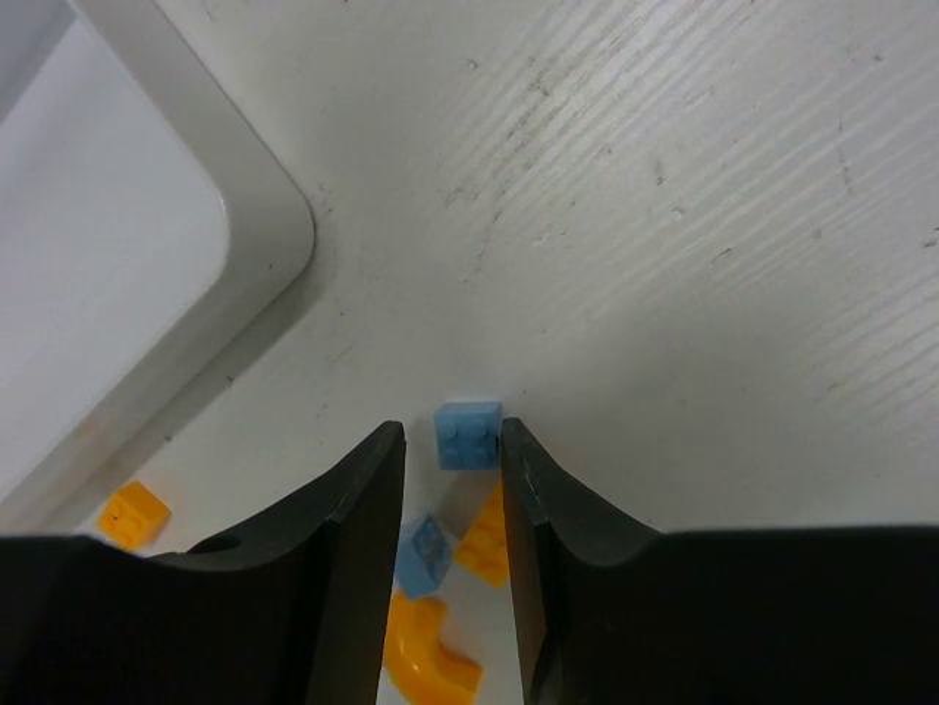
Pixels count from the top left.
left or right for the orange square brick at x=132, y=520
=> Left
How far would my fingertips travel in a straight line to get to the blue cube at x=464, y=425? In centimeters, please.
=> Approximately 0.4 centimetres
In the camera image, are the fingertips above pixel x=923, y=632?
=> Yes
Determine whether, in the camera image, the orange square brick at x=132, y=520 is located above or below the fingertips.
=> Below
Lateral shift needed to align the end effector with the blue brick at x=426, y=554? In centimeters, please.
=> Left 0.7 centimetres
